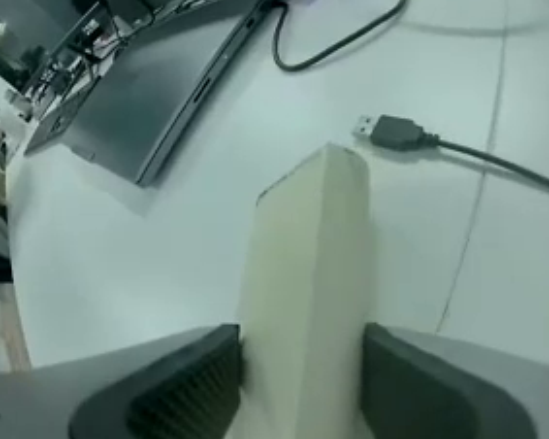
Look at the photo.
the case at (305,300) camera range - 10.4 centimetres
farther from camera (pixel (156,63) vs pixel (204,70)) - pixel (156,63)
depth to pixel (233,284) - 16.0 centimetres
